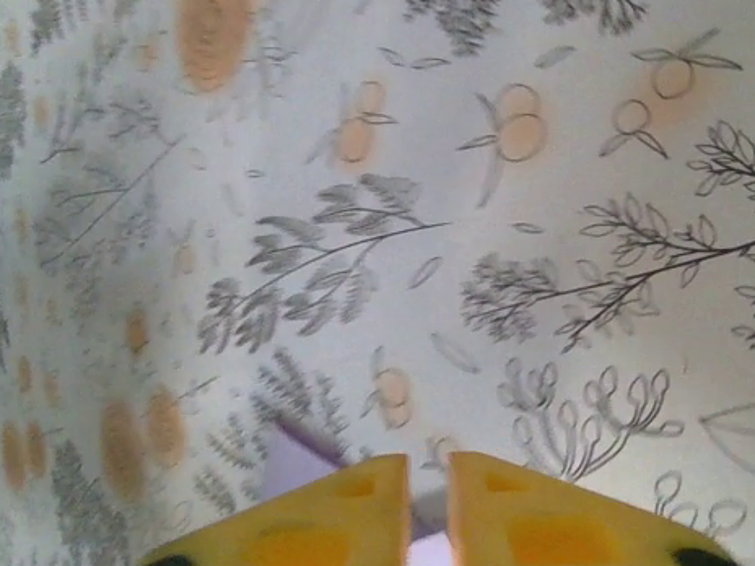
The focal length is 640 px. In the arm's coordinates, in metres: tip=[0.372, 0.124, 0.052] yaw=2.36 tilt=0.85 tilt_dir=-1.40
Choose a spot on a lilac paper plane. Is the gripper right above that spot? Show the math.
Lilac paper plane: pixel (296, 462)
Where the gripper would land: (562, 429)
Error right in the image ≈ -0.084 m
Error up in the image ≈ -0.024 m
Image right, in the arm's axes = (cos(yaw), sin(yaw)) = (cos(2.36), sin(2.36)) = (-0.710, 0.704)
Image up, in the arm's axes = (-sin(yaw), cos(yaw)) = (-0.704, -0.710)
Move = error right · image right + error up · image up = -0.084 · (-0.710, 0.704) + (-0.024) · (-0.704, -0.710) = (0.077, -0.042) m
Target = tip + move = (0.372, 0.124) + (0.077, -0.042) = (0.449, 0.082) m
Distance to move = √(0.077² + (-0.042)²) = 0.088 m
Lined up (within 0.02 m)? 0.088 ≥ 0.02, so no
